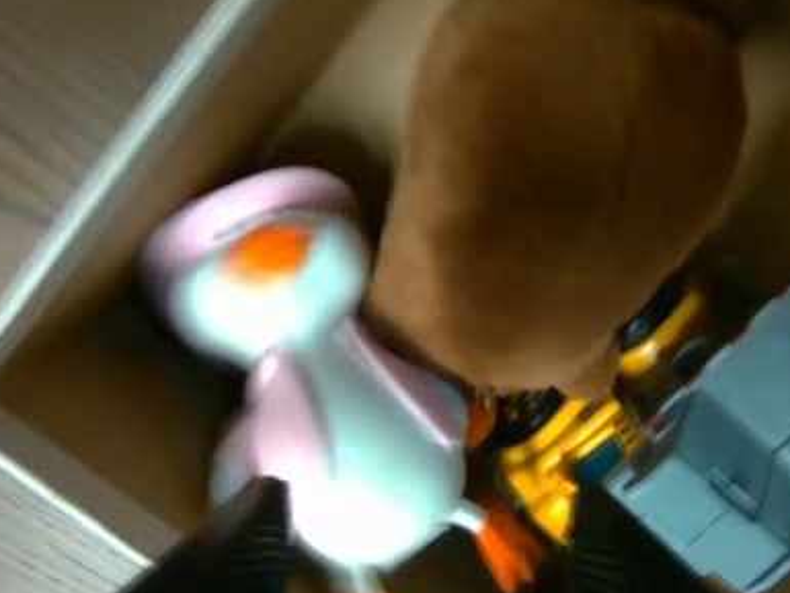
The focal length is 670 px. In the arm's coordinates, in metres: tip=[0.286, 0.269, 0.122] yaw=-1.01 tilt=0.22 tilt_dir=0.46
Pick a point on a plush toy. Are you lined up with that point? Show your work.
Plush toy: pixel (351, 425)
Where the gripper would land: (415, 370)
Offset right in the picture ≈ -0.015 m
Offset up in the picture ≈ -0.011 m
Picture right, in the arm's axes = (cos(yaw), sin(yaw)) = (cos(-1.01), sin(-1.01)) = (0.532, -0.847)
Picture up, in the arm's axes = (-sin(yaw), cos(yaw)) = (0.847, 0.532)
Move = offset right × picture right + offset up × picture up = -0.015 × (0.532, -0.847) + (-0.011) × (0.847, 0.532) = (-0.017, 0.007) m
Target = tip + move = (0.286, 0.269) + (-0.017, 0.007) = (0.269, 0.276) m
Distance to move = √((-0.017)² + 0.007²) = 0.018 m
Lined up (within 0.02 m)? 0.018 < 0.02, so yes
